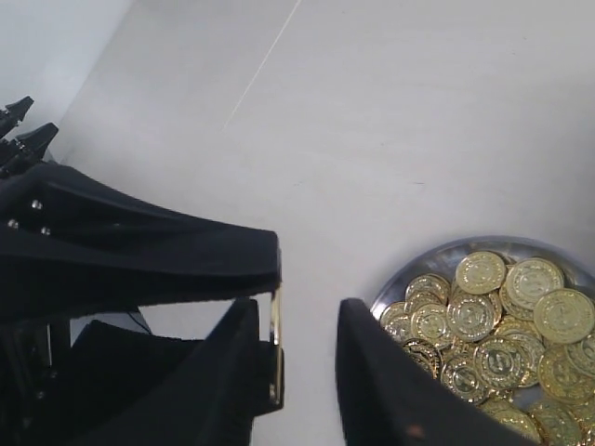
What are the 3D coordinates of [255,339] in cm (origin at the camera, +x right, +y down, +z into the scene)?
(-1.0, 3.2, 11.0)

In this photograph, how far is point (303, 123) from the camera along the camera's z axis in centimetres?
61.2

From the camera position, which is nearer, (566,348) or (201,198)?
(566,348)

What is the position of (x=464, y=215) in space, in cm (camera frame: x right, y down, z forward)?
(13.9, 0.8, 37.9)

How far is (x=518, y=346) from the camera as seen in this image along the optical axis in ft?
0.971

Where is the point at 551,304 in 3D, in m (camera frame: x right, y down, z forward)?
(0.159, 0.062, 0.288)

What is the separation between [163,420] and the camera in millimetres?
65

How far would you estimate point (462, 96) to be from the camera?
0.439m

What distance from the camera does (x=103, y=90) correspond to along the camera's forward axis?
156.8 cm

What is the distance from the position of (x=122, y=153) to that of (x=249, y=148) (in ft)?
1.817

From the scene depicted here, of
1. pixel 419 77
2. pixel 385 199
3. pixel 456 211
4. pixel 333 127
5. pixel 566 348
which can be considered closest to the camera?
pixel 566 348

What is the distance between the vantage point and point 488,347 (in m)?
0.307

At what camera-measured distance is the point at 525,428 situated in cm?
27.3

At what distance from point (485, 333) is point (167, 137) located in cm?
78.0

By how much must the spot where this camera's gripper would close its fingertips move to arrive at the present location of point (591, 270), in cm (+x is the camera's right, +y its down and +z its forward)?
(18.1, 0.8, 16.2)

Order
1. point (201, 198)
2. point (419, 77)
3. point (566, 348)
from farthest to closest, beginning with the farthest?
point (201, 198) > point (419, 77) > point (566, 348)

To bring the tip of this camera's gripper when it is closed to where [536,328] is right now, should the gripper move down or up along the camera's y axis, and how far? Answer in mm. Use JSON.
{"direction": "down", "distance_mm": 46}

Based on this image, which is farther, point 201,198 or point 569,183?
point 201,198

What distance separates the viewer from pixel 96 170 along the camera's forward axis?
3.968ft

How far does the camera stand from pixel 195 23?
1169 millimetres

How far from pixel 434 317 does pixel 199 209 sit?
0.451 metres

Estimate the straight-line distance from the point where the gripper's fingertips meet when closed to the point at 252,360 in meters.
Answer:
0.017

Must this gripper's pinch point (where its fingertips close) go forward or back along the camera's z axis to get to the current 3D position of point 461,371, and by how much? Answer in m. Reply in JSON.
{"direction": "forward", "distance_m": 0.194}

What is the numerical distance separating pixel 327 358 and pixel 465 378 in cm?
13.5

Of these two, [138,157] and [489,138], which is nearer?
[489,138]

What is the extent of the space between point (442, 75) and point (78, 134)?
1389mm

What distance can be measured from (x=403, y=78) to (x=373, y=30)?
123mm
